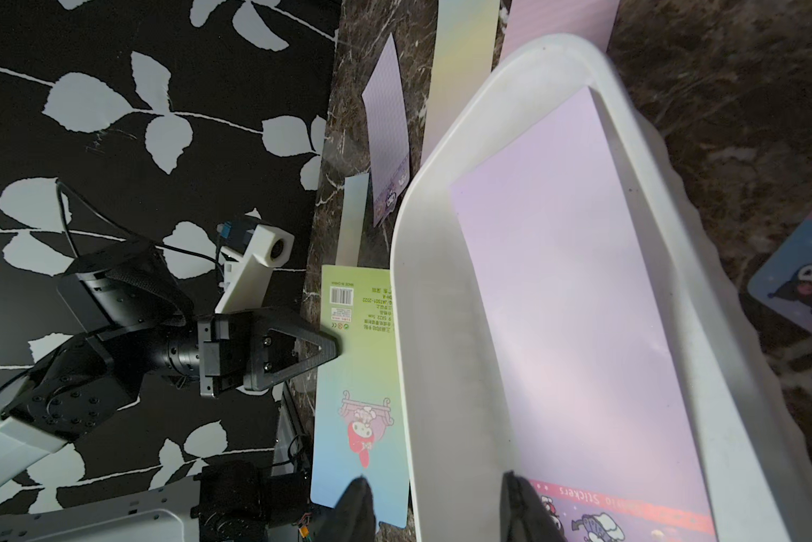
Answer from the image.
How far to go forward till I'm level with the storage box at [441, 371], in cm? Round it. roughly 11 centimeters
